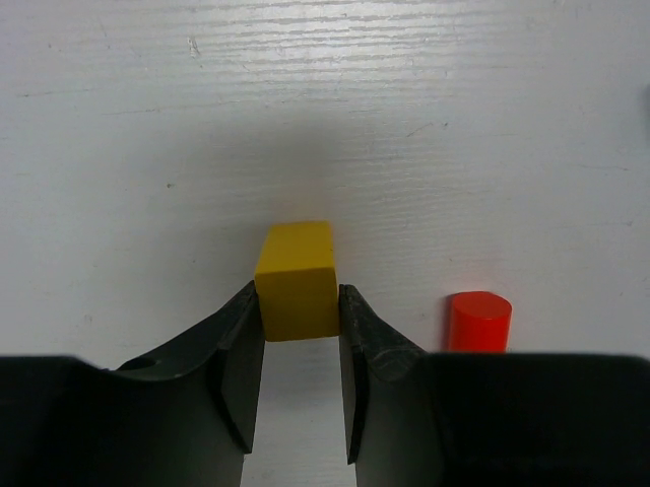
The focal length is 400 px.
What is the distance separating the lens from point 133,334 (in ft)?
0.598

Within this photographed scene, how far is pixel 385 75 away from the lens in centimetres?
14.8

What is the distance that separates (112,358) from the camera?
18.6 centimetres

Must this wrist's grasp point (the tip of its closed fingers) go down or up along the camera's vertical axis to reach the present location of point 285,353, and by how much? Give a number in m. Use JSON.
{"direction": "down", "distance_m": 0.034}

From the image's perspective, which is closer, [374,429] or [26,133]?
[374,429]

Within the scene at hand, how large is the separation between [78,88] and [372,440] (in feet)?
0.507

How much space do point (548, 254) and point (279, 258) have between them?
0.124 m

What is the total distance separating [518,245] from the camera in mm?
173

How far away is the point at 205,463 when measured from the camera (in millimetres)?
79

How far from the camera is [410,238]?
6.72 inches

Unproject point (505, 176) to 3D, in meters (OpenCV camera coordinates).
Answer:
(0.077, -0.029, 0.163)

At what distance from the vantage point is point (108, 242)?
0.167m

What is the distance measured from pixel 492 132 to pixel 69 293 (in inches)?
7.51

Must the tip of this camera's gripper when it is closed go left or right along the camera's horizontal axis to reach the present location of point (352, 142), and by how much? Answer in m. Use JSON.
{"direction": "right", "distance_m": 0.019}

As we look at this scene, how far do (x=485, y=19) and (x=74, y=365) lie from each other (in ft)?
0.536

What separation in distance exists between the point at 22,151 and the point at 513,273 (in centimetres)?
20.9

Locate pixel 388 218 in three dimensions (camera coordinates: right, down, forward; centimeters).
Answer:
(3.0, -1.2, 16.7)

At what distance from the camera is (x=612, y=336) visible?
19.2cm

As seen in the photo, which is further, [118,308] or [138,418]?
[118,308]

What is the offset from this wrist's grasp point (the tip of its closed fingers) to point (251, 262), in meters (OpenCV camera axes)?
(-0.023, -0.010, 0.022)

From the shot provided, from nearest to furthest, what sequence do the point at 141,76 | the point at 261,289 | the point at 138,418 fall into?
the point at 138,418 → the point at 261,289 → the point at 141,76

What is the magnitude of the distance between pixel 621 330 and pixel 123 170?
9.32 inches

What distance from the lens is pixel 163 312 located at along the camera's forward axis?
17.9 centimetres

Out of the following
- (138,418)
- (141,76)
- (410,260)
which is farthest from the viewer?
(410,260)

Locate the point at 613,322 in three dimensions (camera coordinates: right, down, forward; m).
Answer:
(0.142, 0.036, 0.189)

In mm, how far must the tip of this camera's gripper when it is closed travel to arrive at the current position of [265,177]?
48

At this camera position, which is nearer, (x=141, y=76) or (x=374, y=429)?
(x=374, y=429)
